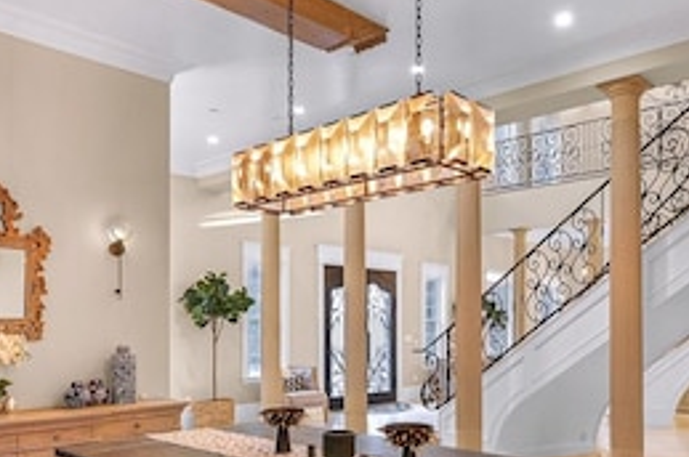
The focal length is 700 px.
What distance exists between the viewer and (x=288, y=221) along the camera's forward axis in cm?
1008

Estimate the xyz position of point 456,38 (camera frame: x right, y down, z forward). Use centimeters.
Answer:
(79, -127, 492)

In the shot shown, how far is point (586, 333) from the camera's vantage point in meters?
5.89

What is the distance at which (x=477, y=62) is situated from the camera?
5.30 meters

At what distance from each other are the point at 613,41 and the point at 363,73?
74.2 inches

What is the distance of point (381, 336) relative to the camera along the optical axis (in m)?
11.2

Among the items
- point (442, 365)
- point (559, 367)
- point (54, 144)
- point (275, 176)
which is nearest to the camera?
point (275, 176)

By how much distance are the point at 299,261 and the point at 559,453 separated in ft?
16.1

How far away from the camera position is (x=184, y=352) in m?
9.03

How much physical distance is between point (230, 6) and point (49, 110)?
5.35 feet

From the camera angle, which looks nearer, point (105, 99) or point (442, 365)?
point (105, 99)

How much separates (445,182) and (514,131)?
8.61 m

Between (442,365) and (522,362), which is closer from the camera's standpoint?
(522,362)

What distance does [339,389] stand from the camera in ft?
34.5

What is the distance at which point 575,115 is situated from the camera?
37.0 ft

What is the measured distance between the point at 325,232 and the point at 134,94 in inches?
213

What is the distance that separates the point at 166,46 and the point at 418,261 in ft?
23.7

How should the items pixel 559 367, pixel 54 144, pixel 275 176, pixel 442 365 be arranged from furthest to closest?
pixel 442 365, pixel 559 367, pixel 54 144, pixel 275 176

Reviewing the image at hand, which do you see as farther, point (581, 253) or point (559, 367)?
point (581, 253)

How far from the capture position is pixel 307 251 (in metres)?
10.4

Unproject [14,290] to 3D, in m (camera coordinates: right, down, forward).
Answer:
(-2.12, 0.43, 4.72)

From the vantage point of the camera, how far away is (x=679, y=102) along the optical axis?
359 inches

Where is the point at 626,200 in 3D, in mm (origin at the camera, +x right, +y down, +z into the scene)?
(2013, -183, 4882)
